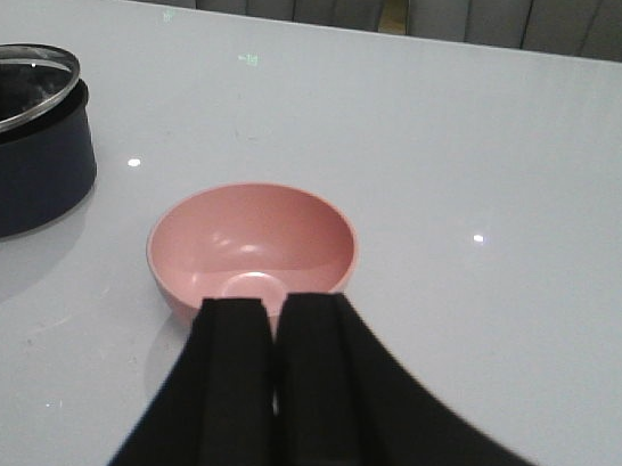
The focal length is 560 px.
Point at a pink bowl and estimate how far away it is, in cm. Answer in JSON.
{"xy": [266, 240], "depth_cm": 42.2}
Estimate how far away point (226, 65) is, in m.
0.777
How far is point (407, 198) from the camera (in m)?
0.506
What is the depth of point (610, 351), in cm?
36.3
